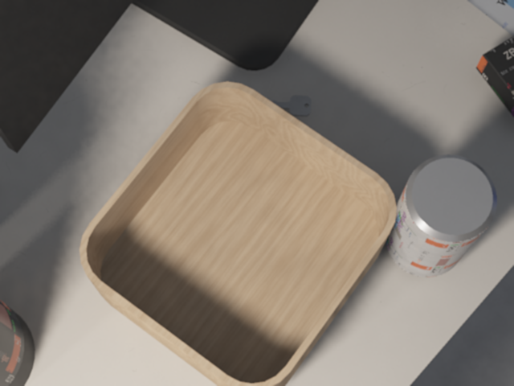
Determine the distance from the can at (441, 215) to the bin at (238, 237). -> 18.9 centimetres
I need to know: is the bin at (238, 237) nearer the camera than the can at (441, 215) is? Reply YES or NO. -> NO
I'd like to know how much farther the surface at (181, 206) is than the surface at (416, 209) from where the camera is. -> 12.5 centimetres
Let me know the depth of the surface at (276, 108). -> 77.9 centimetres
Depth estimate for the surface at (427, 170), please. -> 71.4 centimetres
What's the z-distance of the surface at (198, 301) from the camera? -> 80.6 centimetres
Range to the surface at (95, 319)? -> 80.4 centimetres
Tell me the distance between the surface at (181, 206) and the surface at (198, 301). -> 8.3 centimetres
